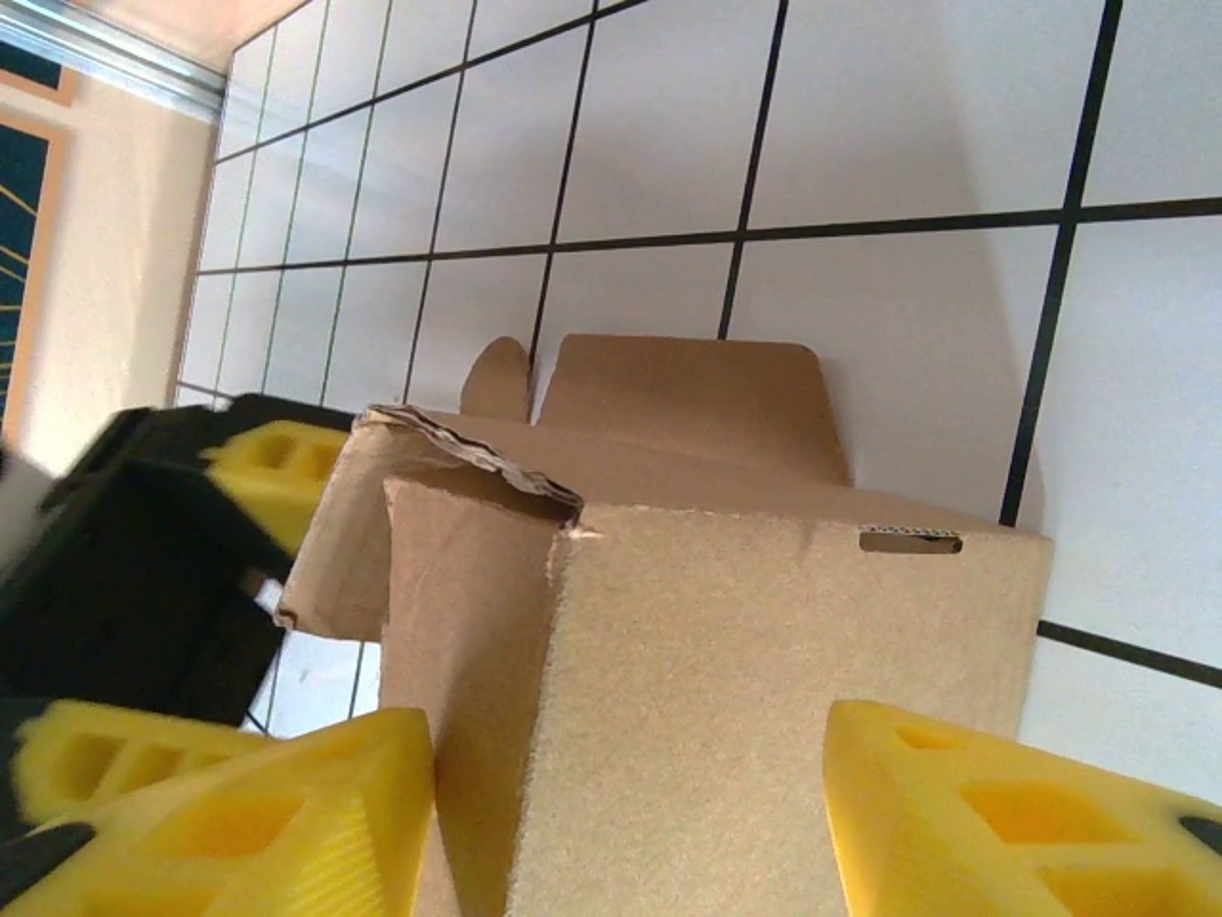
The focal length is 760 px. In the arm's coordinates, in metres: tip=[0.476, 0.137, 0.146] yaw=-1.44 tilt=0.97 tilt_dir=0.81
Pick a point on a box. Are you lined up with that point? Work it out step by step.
Box: at (625, 597)
Where the gripper would land, going straight down: (627, 745)
Gap right in the image ≈ 0.011 m
Gap up in the image ≈ 0.018 m
Image right, in the arm's axes = (cos(yaw), sin(yaw)) = (cos(-1.44), sin(-1.44)) = (0.130, -0.991)
Image up, in the arm's axes = (-sin(yaw), cos(yaw)) = (0.991, 0.130)
Move = gap right * image right + gap up * image up = 0.011 * (0.130, -0.991) + 0.018 * (0.991, 0.130) = (0.019, -0.009) m
Goal = tip + move = (0.476, 0.137) + (0.019, -0.009) = (0.495, 0.128) m
Distance to move = sqrt(0.019^2 + (-0.009)^2) = 0.021 m
Lined up (within 0.02 m)? 0.021 >= 0.02, so no
